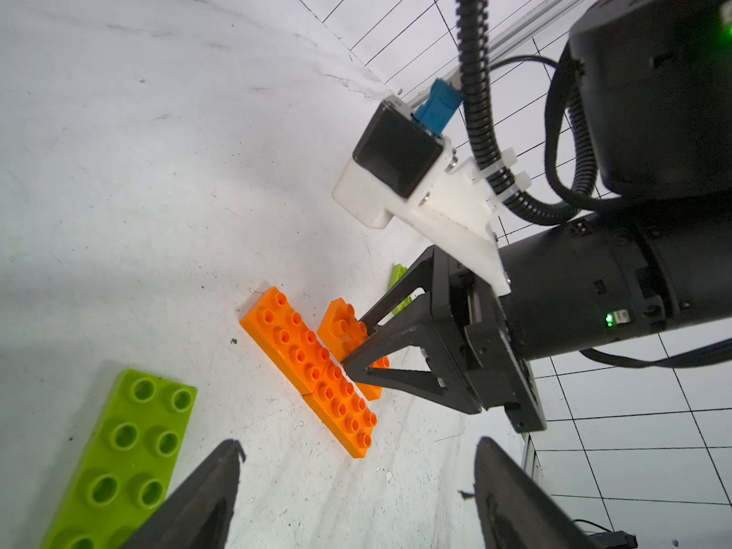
Q1. If I poke the right side of the orange brick at x=276, y=326, as seen in the image, does it move closer to the lime-green studded plastic brick at x=117, y=488?
A1. Yes

Q2. Flicking between left and right images of a stereo camera here, which would appear to jump more: the lime-green studded plastic brick at x=117, y=488 or the orange brick at x=276, y=326?
A2. The lime-green studded plastic brick

Q3. To push the lime-green studded plastic brick at x=117, y=488 away from the orange brick at x=276, y=326, which side of the lime-green studded plastic brick at x=117, y=488 does my hand go on, left or right, from the camera's view?
A3. Right

